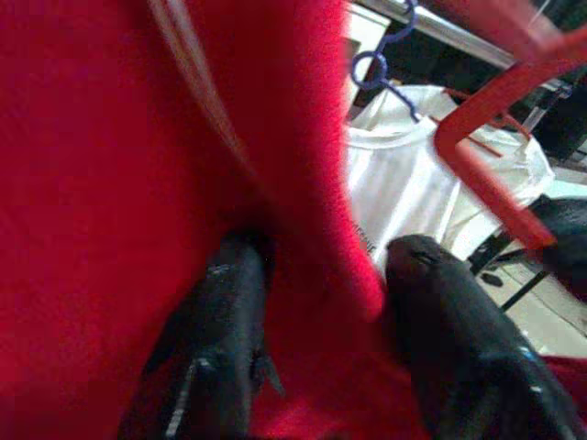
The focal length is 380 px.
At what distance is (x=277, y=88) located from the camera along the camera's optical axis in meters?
0.06

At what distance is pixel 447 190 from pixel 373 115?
22.0cm

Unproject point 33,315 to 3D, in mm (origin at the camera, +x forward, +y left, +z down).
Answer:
(105, 75, 27)

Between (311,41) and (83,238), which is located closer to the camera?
(311,41)

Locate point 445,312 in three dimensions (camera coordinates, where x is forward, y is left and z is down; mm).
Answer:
(65, -26, 16)

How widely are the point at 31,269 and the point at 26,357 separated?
0.03 meters

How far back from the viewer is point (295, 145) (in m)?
0.07

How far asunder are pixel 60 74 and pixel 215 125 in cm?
3.3

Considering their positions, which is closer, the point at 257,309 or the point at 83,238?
the point at 257,309

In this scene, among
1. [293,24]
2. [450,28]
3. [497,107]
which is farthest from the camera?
[450,28]

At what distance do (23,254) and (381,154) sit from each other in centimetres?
45.4

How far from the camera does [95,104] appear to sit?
81 mm

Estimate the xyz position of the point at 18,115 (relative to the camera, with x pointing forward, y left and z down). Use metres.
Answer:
(0.079, 0.060, -0.023)

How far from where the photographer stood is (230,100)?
0.224 ft

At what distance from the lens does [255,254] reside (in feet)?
0.26

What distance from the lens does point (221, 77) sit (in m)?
0.07

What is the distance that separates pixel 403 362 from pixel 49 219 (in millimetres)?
91

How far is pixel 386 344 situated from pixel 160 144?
69 mm

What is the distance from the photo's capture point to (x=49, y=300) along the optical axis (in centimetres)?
10.4

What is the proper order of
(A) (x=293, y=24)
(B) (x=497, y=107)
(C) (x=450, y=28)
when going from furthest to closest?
(C) (x=450, y=28) > (B) (x=497, y=107) > (A) (x=293, y=24)

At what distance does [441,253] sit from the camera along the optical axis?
0.264 feet

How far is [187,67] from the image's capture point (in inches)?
2.93

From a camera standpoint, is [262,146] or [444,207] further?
[444,207]
